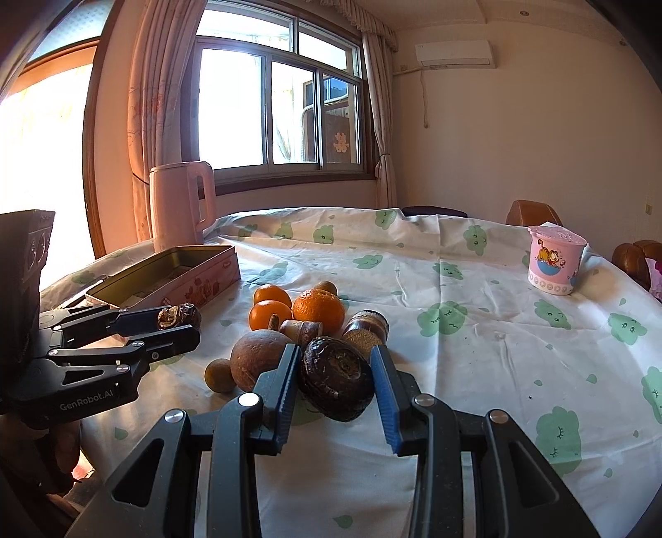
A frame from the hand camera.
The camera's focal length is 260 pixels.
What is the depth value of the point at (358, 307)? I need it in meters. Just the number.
0.263
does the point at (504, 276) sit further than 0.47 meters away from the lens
No.
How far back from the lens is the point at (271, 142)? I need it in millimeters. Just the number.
1455
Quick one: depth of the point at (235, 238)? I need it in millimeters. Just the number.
529
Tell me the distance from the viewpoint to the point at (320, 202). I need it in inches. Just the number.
73.4
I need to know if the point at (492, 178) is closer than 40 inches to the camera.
No.
